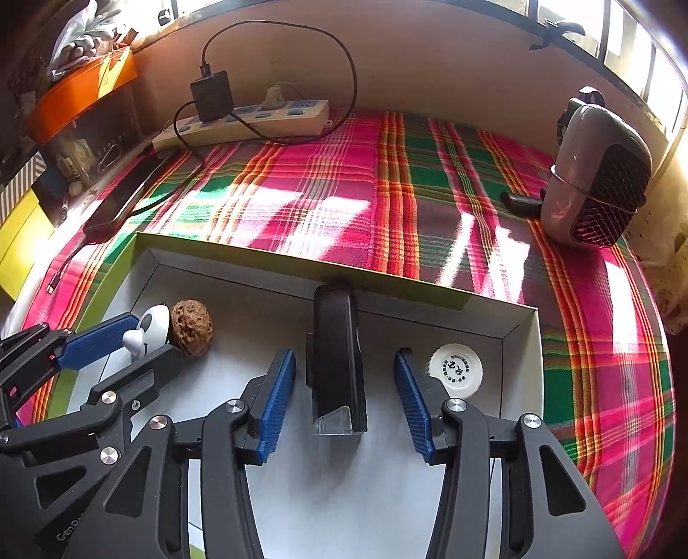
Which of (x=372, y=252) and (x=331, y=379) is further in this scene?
(x=372, y=252)

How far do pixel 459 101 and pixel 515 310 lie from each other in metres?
0.348

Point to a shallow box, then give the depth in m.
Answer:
[523,340], 0.107 m

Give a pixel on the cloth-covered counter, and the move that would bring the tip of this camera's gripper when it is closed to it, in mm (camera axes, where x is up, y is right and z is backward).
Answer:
(387, 207), offset (98, 33, -62)

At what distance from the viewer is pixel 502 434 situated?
0.064 meters

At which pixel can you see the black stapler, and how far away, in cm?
(336, 363), 10.0 cm

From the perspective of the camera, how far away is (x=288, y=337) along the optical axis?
13.4 cm

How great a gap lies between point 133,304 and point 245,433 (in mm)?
140

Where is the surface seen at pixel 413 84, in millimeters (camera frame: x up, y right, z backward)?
(291, 102, -284)

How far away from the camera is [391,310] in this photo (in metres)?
0.131

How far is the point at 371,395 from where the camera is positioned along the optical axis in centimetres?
11.7

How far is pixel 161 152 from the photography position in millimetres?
267

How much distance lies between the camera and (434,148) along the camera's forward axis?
25.5 centimetres

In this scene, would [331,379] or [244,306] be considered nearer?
[331,379]

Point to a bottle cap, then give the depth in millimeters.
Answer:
(456, 370), 104 millimeters

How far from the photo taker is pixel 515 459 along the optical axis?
56 millimetres

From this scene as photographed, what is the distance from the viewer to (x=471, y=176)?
225 mm

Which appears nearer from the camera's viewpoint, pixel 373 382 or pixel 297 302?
pixel 373 382

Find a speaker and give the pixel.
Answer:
[598, 185]

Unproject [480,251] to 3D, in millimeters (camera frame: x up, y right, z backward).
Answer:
(26, 99, -169)

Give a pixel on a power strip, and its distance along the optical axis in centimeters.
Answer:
(258, 121), 25.3 centimeters

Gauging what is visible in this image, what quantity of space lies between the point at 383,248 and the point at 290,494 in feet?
0.493

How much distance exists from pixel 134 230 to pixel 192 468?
0.697 ft
